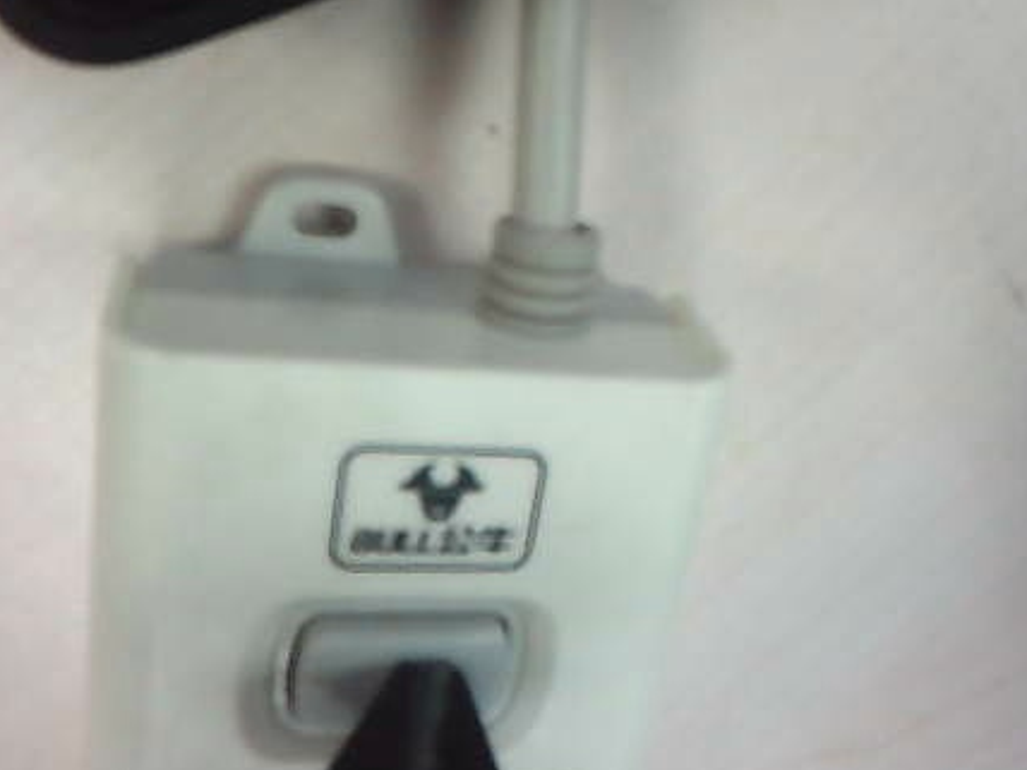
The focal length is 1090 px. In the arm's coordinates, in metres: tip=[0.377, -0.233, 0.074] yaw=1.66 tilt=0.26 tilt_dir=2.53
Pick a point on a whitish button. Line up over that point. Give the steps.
Whitish button: at (341, 663)
Going straight down, the gripper lands at: (422, 635)
Error right in the image ≈ -0.007 m
Error up in the image ≈ -0.002 m
Image right, in the arm's axes = (cos(yaw), sin(yaw)) = (cos(1.66), sin(1.66)) = (-0.089, 0.996)
Image up, in the arm's axes = (-sin(yaw), cos(yaw)) = (-0.996, -0.089)
Move = error right × image right + error up × image up = -0.007 × (-0.089, 0.996) + (-0.002) × (-0.996, -0.089) = (0.003, -0.007) m
New position = tip + move = (0.377, -0.233) + (0.003, -0.007) = (0.380, -0.240) m
Distance to move = √(0.003² + (-0.007)²) = 0.008 m
Lined up to begin with (within 0.02 m)? 0.008 < 0.02, so yes
